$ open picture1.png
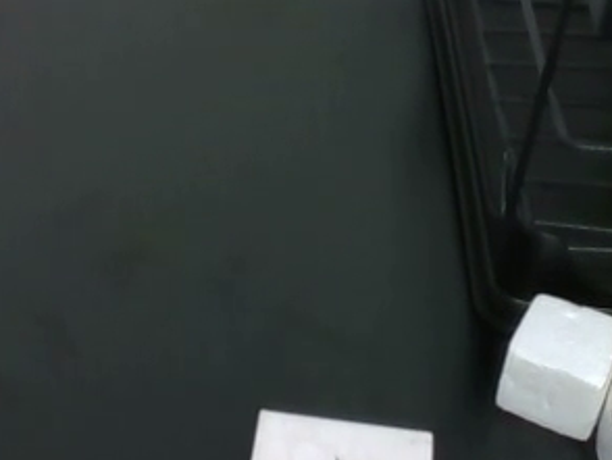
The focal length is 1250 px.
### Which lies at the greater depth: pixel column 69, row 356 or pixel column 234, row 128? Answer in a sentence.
Between pixel column 69, row 356 and pixel column 234, row 128, the more distant from the lens is pixel column 234, row 128.

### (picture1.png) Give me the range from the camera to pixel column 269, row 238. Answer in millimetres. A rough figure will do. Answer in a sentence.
Pixel column 269, row 238 is at a depth of 501mm.

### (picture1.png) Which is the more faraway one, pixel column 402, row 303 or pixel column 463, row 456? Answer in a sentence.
Of pixel column 402, row 303 and pixel column 463, row 456, the more remote from the camera is pixel column 402, row 303.

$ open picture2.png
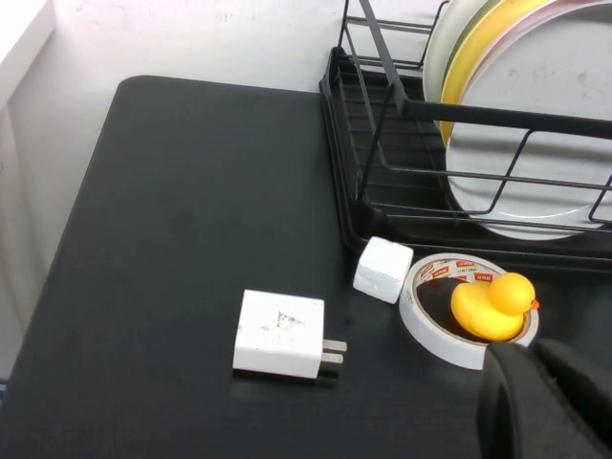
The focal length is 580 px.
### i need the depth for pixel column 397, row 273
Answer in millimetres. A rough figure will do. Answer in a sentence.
From the lens, pixel column 397, row 273 is about 412mm away.

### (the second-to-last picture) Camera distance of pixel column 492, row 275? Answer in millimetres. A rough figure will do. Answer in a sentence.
The range from the camera to pixel column 492, row 275 is 476mm.

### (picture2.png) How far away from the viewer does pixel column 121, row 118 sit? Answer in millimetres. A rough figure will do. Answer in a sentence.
The image puts pixel column 121, row 118 at a depth of 590mm.

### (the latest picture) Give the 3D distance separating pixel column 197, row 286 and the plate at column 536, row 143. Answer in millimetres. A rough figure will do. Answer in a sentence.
The estimated distance from the plate at column 536, row 143 to pixel column 197, row 286 is 296mm.

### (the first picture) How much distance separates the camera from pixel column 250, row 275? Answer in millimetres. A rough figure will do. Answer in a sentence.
Along the camera's viewing axis, pixel column 250, row 275 is 480mm out.

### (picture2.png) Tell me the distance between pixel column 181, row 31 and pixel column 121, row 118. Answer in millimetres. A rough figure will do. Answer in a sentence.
Pixel column 181, row 31 and pixel column 121, row 118 are 154mm apart.

